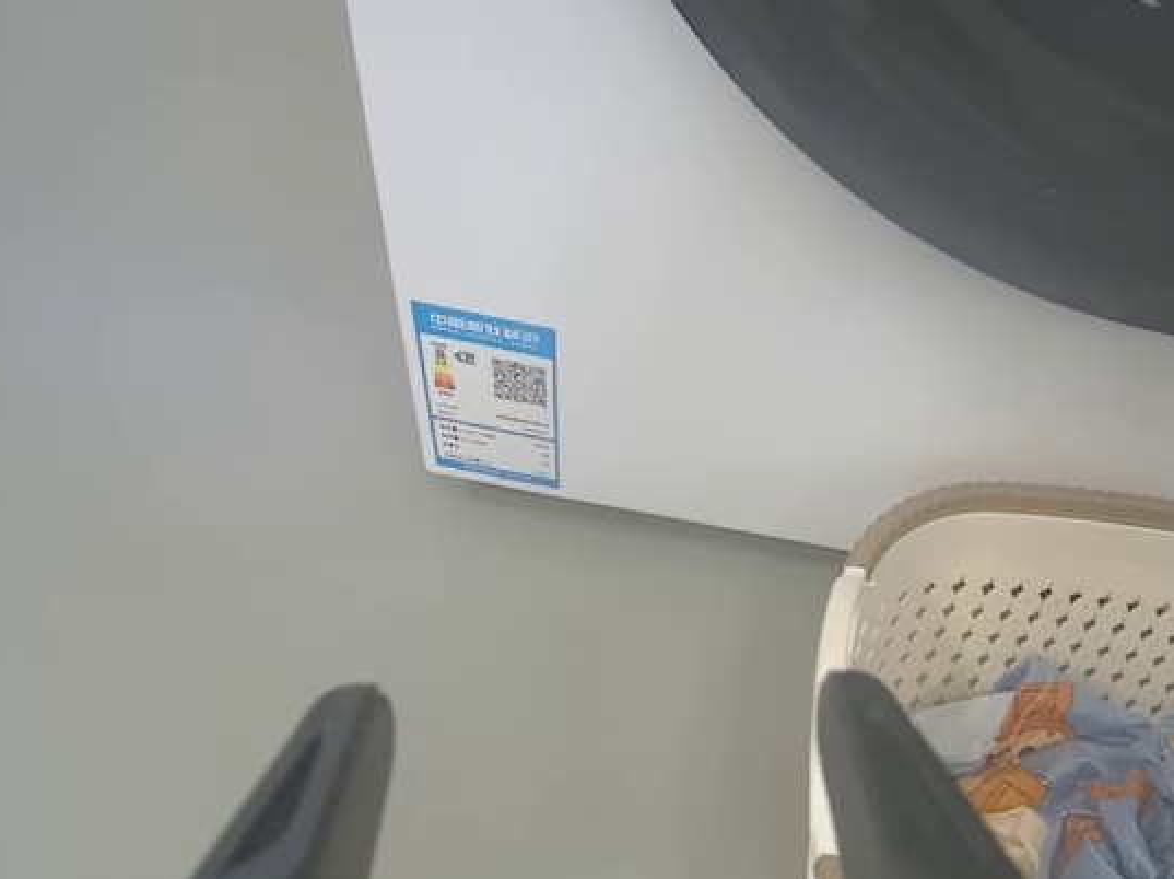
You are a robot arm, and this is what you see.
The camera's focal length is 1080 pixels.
width of the blue sticker near 486,353, in centimetres? No need to be exact. Don't use digits.
six centimetres
